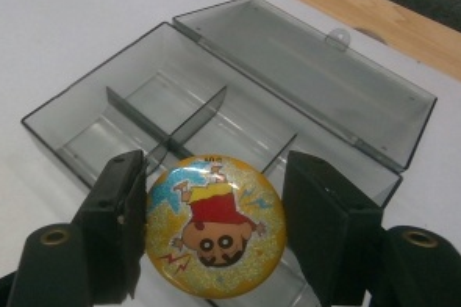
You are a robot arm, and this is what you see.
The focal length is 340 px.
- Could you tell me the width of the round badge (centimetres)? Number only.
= 3.6
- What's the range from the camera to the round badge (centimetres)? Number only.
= 8.4
